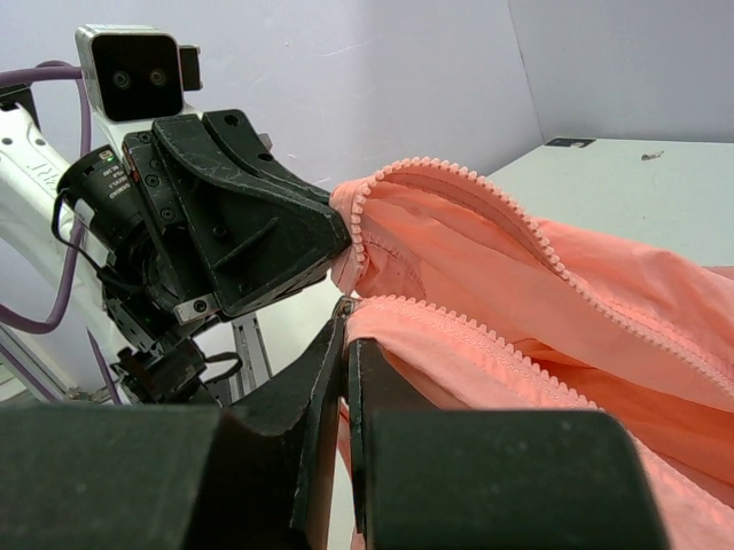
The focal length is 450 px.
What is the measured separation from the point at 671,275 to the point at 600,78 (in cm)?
67.3

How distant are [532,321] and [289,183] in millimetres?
127

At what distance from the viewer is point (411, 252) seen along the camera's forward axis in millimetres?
193

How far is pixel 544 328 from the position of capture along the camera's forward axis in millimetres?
209

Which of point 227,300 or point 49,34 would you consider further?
point 49,34

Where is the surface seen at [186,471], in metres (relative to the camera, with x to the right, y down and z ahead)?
(-0.013, 0.013, 0.031)

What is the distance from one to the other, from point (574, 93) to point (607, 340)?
0.763 metres

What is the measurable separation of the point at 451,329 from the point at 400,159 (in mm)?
765

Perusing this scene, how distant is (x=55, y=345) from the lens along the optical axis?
0.749 metres

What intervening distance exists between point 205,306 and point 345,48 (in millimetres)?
682

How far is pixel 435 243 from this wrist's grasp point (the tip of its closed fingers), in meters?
0.067

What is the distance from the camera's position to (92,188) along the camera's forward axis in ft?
0.888

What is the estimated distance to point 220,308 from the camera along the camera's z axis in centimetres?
21.7

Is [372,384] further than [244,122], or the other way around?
[244,122]

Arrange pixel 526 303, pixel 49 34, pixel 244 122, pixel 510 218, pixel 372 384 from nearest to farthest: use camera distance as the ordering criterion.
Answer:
pixel 372 384
pixel 510 218
pixel 526 303
pixel 244 122
pixel 49 34

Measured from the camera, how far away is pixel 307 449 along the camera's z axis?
55 millimetres

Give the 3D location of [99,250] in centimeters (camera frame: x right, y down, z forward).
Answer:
(-19.9, -2.3, 33.0)

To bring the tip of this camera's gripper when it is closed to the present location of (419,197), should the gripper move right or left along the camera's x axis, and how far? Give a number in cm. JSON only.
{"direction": "right", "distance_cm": 2.8}

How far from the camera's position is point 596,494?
0.030 meters

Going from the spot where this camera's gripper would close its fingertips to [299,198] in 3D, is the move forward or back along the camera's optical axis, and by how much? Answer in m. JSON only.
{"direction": "forward", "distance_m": 0.032}

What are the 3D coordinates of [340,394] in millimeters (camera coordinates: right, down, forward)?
(-5, 22, 86)

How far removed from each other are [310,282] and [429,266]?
0.174 ft

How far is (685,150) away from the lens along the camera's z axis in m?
0.650

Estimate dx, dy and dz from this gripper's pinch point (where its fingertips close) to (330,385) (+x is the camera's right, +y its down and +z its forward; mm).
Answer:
(-1, 5, -56)

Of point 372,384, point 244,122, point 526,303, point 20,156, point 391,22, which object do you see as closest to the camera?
point 372,384

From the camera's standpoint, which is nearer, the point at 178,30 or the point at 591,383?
the point at 591,383

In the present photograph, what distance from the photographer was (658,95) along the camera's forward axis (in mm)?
679
